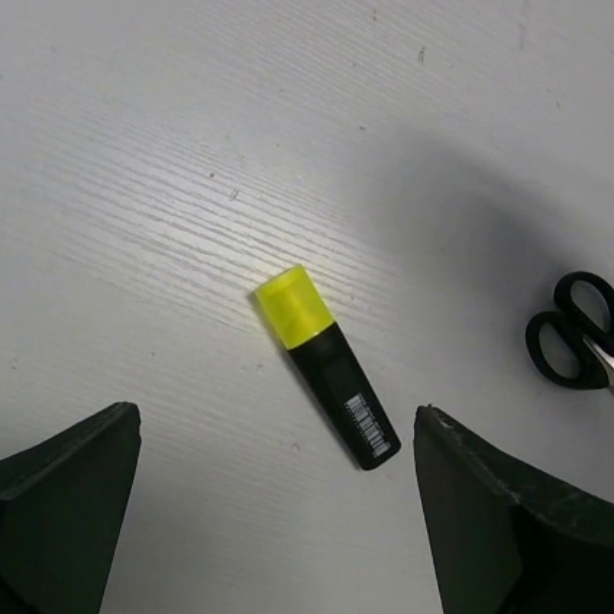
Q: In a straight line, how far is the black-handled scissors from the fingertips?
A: Approx. 9.8 inches
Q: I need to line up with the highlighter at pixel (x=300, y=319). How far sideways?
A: Right 0.3 inches
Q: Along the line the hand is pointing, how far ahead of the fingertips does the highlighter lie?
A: Approx. 3.8 inches
